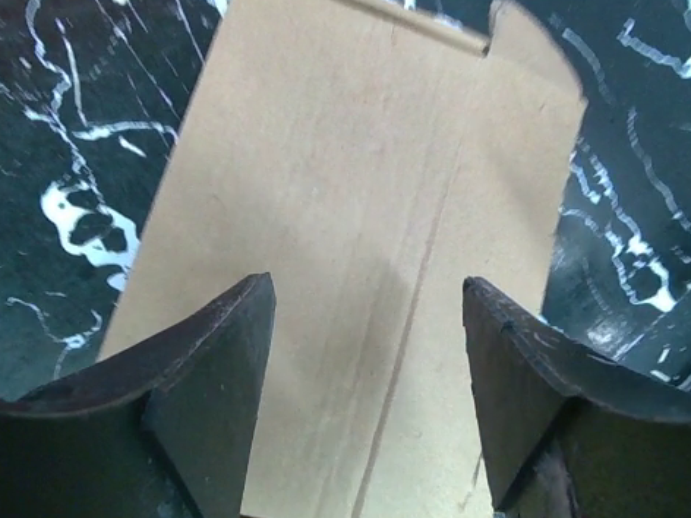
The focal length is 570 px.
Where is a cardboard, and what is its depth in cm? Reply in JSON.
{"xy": [372, 157], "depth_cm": 19.5}
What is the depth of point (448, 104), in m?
0.204
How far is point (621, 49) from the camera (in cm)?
28.7
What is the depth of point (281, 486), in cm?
17.6
